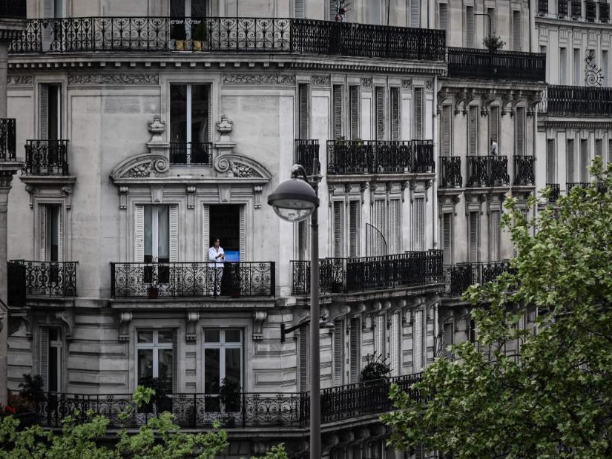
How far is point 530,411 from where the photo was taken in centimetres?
7058

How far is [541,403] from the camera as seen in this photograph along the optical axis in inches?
2774

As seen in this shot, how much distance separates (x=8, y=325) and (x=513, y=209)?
573 inches

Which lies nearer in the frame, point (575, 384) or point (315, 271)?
point (315, 271)

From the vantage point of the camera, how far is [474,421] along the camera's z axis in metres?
71.7

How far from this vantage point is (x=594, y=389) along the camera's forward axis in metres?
70.5

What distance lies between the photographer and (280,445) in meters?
68.7

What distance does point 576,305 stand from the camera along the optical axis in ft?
232

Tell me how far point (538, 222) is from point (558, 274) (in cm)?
446

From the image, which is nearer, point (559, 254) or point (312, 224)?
point (312, 224)

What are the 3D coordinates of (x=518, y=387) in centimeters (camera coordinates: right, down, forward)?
(551, 409, 7165)

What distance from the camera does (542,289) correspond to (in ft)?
238

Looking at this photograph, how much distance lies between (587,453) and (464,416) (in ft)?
15.1

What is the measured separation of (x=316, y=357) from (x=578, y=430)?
1657 cm

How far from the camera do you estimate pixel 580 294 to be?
70.9m

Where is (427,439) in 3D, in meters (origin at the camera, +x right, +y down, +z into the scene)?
(3.17, 5.48, 72.23)

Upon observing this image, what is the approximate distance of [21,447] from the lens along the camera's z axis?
218 ft

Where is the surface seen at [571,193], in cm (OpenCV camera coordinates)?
(706, -95, 7364)

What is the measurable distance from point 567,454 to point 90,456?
1184 centimetres

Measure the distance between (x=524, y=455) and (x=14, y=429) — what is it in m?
13.1
